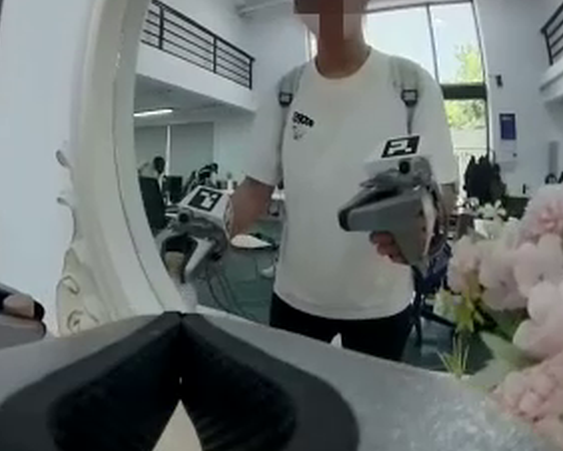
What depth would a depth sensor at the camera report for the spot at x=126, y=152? ~12.2 inches
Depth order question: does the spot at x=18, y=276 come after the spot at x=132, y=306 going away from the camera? yes
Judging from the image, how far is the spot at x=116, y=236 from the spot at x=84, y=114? ~5.7 inches
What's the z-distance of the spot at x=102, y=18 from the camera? ~9.6 inches
